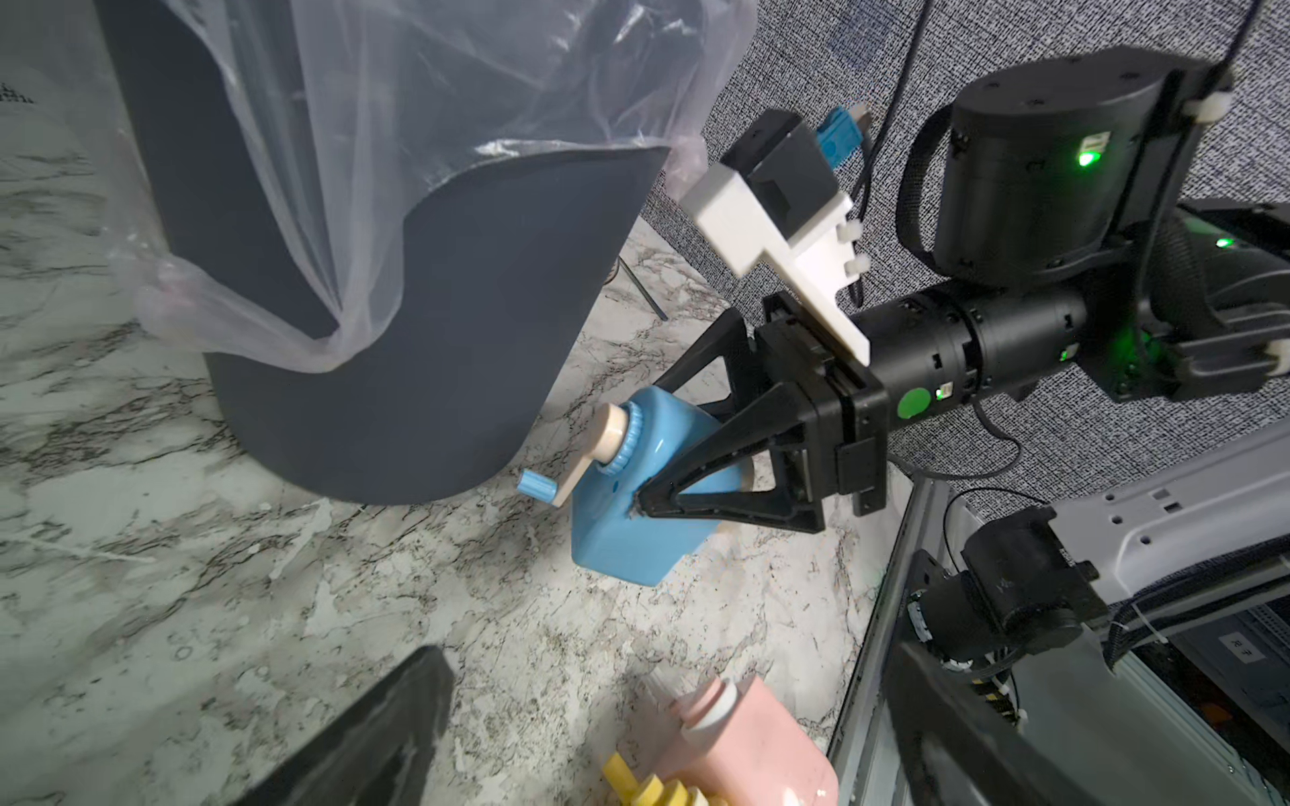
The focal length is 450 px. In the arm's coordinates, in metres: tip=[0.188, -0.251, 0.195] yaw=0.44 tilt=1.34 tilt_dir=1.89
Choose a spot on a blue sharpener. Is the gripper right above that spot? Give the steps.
Blue sharpener: pixel (629, 515)
Spot straight below the gripper: below the image
Offset right in the image ~ 0.018 m
Offset up in the image ~ 0.081 m
Image right, in the arm's axes = (cos(yaw), sin(yaw)) = (cos(0.44), sin(0.44)) = (0.905, 0.426)
Image up, in the arm's axes = (-sin(yaw), cos(yaw)) = (-0.426, 0.905)
Move = offset right * image right + offset up * image up = 0.018 * (0.905, 0.426) + 0.081 * (-0.426, 0.905) = (-0.018, 0.081) m
New position = tip + move = (0.188, -0.251) + (-0.018, 0.081) = (0.170, -0.170) m
Distance to move = sqrt((-0.018)**2 + 0.081**2) = 0.083 m
Lined up (within 0.02 m)? 0.083 >= 0.02, so no
